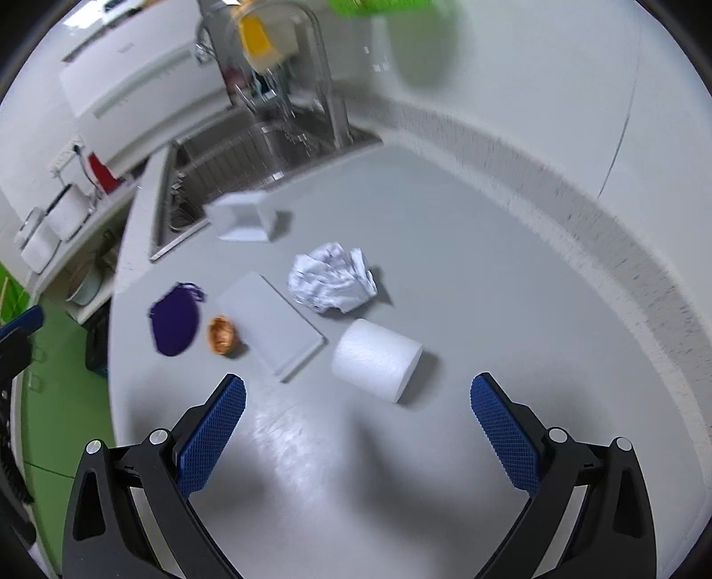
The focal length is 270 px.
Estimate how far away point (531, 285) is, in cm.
21.2
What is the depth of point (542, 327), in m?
0.190
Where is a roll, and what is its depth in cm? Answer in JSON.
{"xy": [376, 360], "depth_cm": 15.5}
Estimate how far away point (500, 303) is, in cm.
20.8
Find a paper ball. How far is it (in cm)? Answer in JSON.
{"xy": [331, 283], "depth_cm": 19.4}
